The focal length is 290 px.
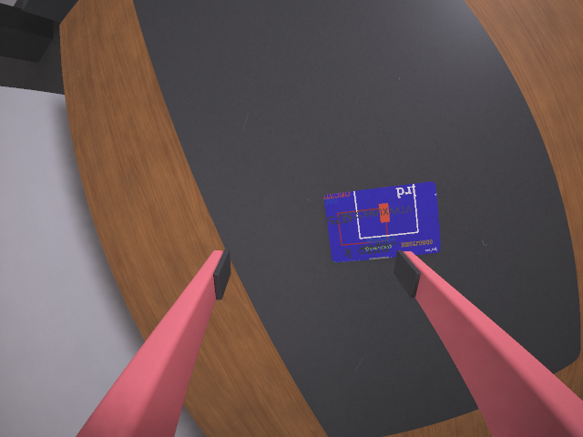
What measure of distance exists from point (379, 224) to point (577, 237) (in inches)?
7.28

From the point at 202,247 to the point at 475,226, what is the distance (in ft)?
0.773

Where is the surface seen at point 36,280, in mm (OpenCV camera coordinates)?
(-426, 104, 344)

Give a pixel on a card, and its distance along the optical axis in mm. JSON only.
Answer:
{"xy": [383, 222], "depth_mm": 210}

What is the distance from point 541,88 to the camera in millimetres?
154

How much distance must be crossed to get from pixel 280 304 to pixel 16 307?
0.427 meters

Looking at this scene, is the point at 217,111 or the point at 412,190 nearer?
the point at 412,190

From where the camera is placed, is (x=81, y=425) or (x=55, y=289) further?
(x=55, y=289)

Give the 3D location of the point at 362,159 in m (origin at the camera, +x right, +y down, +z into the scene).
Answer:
(0.053, -0.044, 0.209)

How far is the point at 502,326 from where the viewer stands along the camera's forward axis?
7.46 inches

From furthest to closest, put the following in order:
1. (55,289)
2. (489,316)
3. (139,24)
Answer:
1. (55,289)
2. (139,24)
3. (489,316)

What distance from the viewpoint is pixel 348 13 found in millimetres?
192

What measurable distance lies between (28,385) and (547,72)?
719 mm

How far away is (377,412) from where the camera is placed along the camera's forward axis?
9.21 inches

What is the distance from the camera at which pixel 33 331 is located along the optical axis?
0.303 meters

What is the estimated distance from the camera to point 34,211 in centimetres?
37.7

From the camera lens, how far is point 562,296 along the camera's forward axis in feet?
0.551

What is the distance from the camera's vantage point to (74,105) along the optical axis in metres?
0.304
